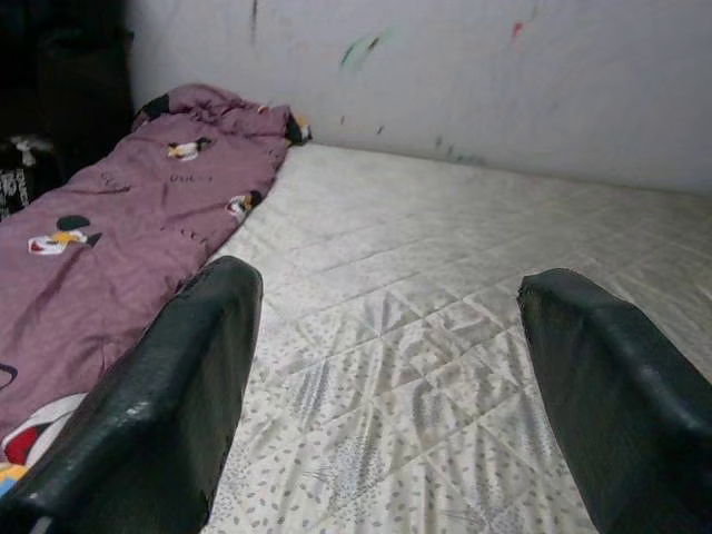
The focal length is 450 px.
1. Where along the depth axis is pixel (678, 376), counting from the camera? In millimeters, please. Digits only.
61
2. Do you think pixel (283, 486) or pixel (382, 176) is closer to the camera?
pixel (283, 486)
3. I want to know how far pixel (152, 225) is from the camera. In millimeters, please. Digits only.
829
